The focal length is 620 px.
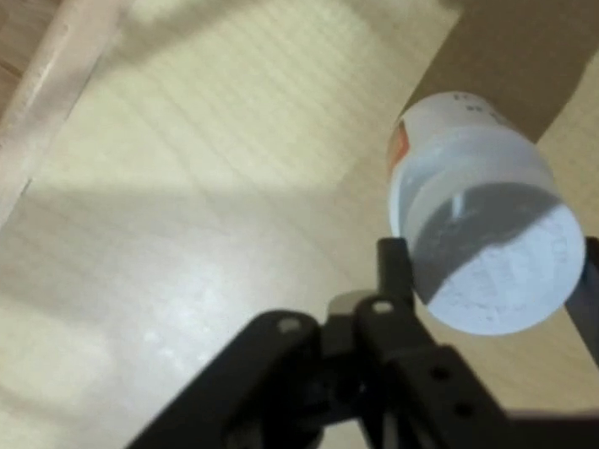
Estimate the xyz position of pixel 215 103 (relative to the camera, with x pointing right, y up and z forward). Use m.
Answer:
(-0.031, 0.046, 0.239)

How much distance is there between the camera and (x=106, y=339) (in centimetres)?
28.2

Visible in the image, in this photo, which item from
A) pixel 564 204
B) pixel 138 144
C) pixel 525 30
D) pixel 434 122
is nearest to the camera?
pixel 564 204

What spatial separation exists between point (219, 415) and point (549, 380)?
0.711ft

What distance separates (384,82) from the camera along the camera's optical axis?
9.01 inches

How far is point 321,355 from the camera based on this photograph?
0.118m

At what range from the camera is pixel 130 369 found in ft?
0.940

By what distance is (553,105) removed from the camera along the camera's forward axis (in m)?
0.225

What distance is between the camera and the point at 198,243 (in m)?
0.261

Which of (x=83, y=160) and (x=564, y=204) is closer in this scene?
(x=564, y=204)

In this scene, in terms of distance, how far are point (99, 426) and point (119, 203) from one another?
111 millimetres

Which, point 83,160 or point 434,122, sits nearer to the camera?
point 434,122

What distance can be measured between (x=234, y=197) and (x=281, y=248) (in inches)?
1.11

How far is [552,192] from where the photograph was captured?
0.142 metres

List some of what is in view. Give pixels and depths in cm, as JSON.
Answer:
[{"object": "small white bottle", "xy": [454, 121], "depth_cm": 17.4}, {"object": "white lid", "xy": [505, 289], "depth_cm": 14.8}]

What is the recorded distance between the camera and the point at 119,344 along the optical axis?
0.282m

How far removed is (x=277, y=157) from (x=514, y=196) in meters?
0.120

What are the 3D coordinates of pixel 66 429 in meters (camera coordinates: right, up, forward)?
(-0.106, -0.094, 0.302)
